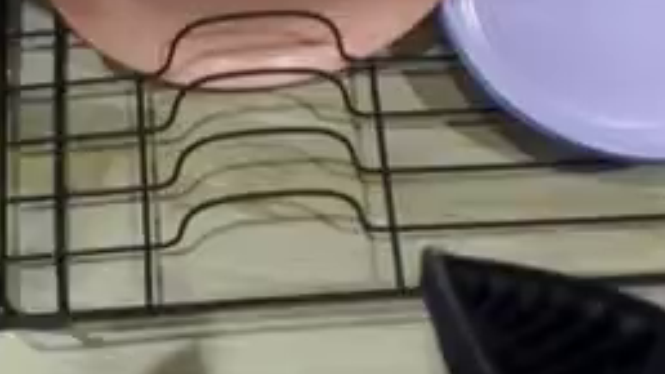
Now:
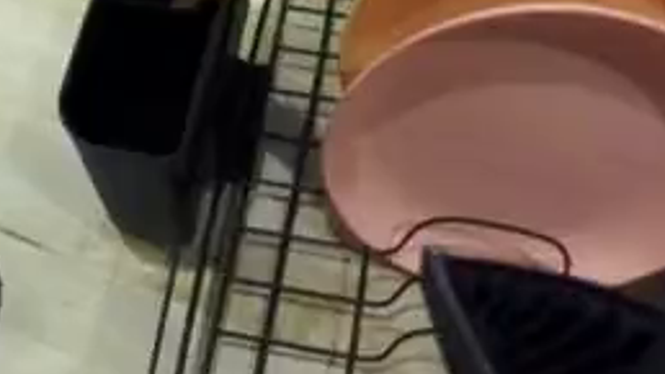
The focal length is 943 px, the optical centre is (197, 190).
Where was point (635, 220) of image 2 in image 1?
out of view
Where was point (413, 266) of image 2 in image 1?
[191, 80]
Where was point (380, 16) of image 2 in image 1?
out of view
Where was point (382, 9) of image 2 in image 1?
out of view
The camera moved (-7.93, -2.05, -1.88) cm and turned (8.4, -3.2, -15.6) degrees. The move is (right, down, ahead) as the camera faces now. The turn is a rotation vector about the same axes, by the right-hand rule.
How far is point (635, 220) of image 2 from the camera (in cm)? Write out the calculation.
Same point in image 1: out of view, so can't triangulate
Depth ~ 42.7 cm
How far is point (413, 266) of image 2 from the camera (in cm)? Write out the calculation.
Same point in image 1: (191, 80)
Lens distortion: small
With the camera's turn undone = (191, 80) rotated by (-8.4, 3.2, 15.6) degrees = (254, 227)
Parallax in x = 254 - 413 = -159 px
Pixels from centre = 254 - 197 = 57 px
Depth = (focal length * move right - pixels from centre * move ahead) / parallax = (943 * (-7.93) - 57 * (-1.88)) / (-159) = (-7477.99 - (-107.16)) / (-159) = -7370.83 / (-159) = 46.4 cm
